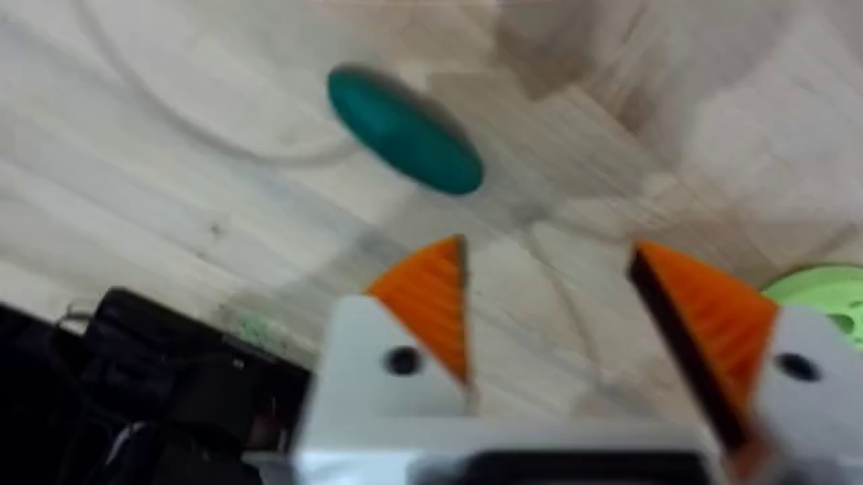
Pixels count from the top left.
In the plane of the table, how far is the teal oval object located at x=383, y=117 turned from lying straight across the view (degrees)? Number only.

40

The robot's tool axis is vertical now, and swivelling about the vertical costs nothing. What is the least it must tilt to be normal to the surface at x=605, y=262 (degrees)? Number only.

0

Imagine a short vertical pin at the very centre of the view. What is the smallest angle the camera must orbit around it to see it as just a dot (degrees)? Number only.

37

